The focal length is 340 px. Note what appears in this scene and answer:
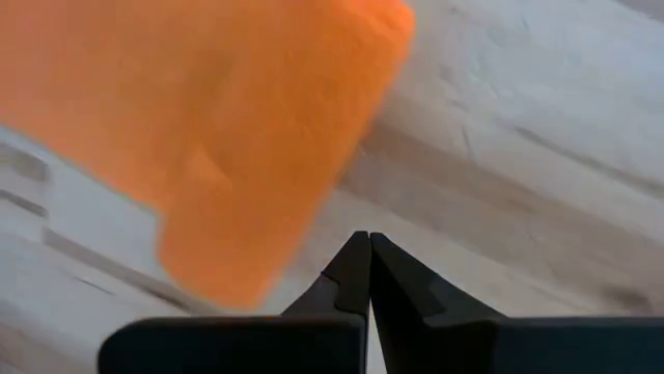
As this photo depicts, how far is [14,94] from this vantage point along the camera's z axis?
13.4cm

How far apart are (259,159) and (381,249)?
2.30 inches

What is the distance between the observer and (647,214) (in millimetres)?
113

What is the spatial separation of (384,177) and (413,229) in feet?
0.076

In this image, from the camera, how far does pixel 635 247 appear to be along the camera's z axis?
117mm

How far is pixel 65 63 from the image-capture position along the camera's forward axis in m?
0.126

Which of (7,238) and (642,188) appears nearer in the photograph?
(642,188)

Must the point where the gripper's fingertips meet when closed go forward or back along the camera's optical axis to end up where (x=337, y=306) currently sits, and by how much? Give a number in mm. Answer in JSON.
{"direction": "back", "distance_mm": 48}

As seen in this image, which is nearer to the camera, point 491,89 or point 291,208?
point 491,89

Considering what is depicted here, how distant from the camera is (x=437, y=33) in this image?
106 mm

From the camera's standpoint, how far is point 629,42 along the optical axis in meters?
0.099

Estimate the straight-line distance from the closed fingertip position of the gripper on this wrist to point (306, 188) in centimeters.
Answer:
3.3

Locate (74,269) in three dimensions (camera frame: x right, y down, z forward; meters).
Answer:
(-0.126, 0.039, 0.159)

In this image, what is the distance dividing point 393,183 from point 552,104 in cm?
5.7

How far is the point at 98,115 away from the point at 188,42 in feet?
0.164

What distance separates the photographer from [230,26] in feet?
0.371

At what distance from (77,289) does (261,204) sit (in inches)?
4.45

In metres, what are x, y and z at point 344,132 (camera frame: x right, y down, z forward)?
(0.003, -0.020, 0.118)

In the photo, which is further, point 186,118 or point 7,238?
point 7,238

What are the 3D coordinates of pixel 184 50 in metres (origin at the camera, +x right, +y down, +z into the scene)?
(-0.054, -0.049, 0.118)

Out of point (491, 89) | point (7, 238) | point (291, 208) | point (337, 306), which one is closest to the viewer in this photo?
point (337, 306)

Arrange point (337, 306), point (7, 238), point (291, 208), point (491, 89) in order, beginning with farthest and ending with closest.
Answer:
point (7, 238), point (291, 208), point (491, 89), point (337, 306)

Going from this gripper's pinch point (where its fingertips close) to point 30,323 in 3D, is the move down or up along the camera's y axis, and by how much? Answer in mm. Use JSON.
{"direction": "down", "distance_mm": 52}

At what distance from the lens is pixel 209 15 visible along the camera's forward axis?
0.113 meters

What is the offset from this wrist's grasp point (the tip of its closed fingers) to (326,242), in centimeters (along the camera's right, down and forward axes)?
(-1.5, 0.3, 2.5)

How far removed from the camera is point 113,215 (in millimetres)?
146

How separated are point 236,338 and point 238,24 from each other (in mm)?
108
